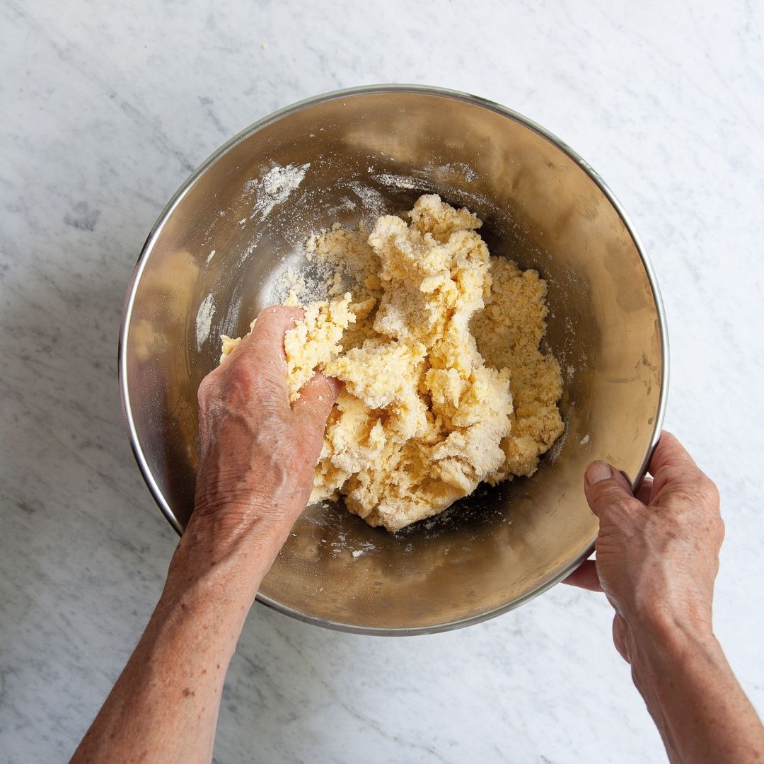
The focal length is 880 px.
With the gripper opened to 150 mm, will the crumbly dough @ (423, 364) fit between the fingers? No
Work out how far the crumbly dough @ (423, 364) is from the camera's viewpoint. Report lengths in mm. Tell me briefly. Roughly 576 mm.
